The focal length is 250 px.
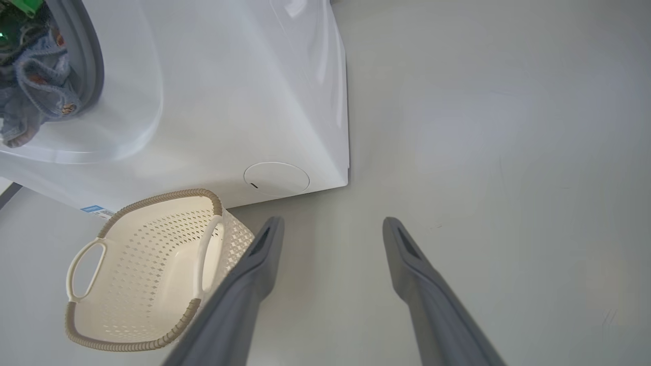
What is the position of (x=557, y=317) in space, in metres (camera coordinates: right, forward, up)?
(0.247, 0.252, -0.149)

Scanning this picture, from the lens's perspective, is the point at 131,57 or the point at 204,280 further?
the point at 204,280

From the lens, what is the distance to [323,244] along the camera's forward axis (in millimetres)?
397

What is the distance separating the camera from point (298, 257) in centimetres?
40.3

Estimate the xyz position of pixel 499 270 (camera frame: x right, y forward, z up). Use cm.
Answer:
(20.9, 29.3, -11.1)

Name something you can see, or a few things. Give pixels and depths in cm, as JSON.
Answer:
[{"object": "grey floor", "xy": [482, 127], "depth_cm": 39.0}, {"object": "grey rubber seal", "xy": [87, 65], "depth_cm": 24.6}, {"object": "big white front-loading washing machine", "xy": [229, 102], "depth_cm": 26.5}, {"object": "round white cap", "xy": [277, 179], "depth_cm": 40.2}]

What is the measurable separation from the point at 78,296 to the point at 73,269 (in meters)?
0.044

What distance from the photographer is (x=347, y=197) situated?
1.384ft

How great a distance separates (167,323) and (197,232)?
16.4cm

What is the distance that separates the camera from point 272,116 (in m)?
0.281

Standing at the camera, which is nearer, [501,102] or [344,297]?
[344,297]

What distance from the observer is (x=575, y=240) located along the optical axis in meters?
0.277

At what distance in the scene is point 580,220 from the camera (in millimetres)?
284

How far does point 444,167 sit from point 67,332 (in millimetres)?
607

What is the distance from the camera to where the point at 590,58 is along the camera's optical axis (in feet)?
1.224

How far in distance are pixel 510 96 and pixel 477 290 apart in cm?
31.0

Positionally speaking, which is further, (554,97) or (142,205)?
(142,205)

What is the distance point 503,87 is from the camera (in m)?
0.409
